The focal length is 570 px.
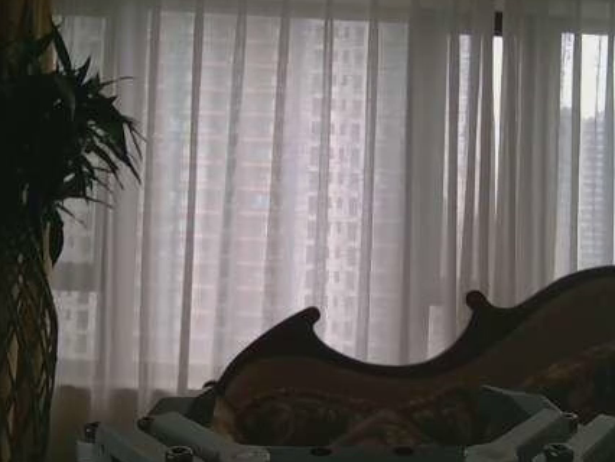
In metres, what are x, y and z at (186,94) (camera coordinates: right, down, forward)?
(-0.518, -0.584, 2.492)

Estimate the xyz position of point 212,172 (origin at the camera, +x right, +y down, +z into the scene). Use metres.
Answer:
(-0.405, -0.248, 2.463)

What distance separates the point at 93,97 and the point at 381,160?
1.200 metres

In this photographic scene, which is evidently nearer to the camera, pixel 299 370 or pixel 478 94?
pixel 299 370

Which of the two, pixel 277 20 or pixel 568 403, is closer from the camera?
pixel 568 403

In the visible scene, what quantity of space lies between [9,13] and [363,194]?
1.616m

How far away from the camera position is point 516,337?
1.836 m

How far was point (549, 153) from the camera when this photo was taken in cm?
252.0

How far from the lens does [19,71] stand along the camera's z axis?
1653mm

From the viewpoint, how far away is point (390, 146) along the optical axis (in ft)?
8.157

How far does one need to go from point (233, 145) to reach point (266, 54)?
0.421 meters

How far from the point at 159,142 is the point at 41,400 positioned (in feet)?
3.888

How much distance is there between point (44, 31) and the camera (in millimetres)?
2369

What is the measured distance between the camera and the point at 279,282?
242.7 cm

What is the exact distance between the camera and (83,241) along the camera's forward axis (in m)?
2.470

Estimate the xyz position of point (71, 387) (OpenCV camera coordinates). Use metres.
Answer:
(-1.016, 0.674, 2.417)

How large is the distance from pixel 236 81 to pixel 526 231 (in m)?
1.423

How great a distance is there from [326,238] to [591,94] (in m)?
1.350

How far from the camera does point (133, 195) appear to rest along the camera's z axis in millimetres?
2467

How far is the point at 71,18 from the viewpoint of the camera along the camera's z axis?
2.520m

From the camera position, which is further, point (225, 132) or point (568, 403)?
point (225, 132)
